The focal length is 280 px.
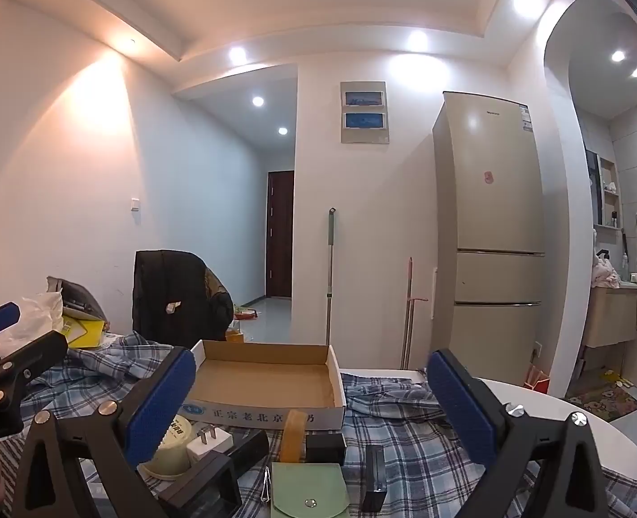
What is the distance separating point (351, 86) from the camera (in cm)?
169.8

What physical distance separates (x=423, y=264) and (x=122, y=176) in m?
2.25

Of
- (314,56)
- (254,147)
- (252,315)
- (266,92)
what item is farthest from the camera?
(254,147)

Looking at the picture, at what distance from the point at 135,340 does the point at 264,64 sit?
223.3 cm

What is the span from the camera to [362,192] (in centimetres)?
172.9

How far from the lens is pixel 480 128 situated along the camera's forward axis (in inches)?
43.09

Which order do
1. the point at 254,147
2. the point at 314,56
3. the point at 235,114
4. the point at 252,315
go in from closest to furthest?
the point at 314,56 < the point at 235,114 < the point at 252,315 < the point at 254,147

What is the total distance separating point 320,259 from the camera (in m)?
1.79

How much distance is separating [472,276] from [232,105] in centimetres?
284.1

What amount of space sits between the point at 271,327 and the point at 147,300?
6.037 ft

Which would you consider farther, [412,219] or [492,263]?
[412,219]

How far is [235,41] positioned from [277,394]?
2242 mm

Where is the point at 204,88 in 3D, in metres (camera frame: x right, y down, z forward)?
(-1.038, -1.595, 2.040)

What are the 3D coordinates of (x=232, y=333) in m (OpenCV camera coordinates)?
(-0.755, 0.655, 2.291)

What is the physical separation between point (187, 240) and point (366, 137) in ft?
6.43

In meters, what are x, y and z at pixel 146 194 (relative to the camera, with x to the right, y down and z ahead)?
(-1.429, -0.556, 1.941)

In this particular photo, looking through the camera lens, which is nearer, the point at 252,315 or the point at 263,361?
the point at 263,361

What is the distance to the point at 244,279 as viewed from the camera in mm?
3911

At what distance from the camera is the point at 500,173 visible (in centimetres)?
108.9

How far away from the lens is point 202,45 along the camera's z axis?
5.130 ft

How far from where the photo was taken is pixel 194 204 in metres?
2.64

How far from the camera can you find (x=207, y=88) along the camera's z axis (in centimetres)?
205.2

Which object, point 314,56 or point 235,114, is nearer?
point 314,56
